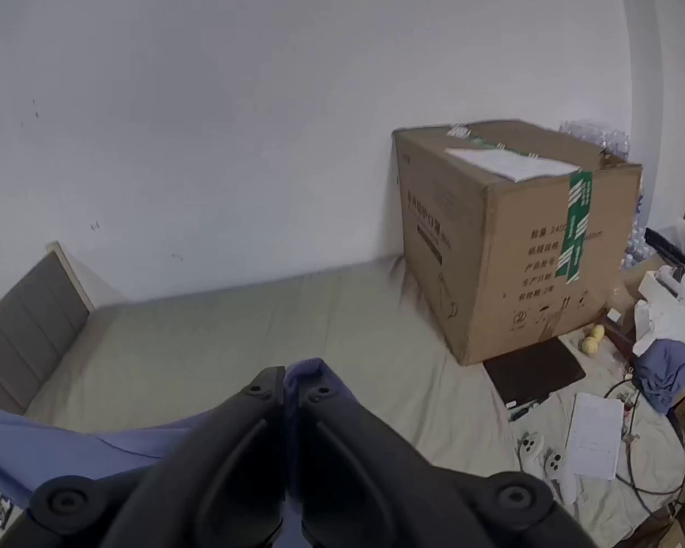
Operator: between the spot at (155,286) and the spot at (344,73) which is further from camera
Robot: spot at (155,286)
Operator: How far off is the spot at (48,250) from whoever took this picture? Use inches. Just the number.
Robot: 39.6
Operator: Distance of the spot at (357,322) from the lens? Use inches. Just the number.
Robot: 39.3
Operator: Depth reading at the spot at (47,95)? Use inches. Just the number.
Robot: 27.2
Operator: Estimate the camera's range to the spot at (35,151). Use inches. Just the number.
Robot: 31.1
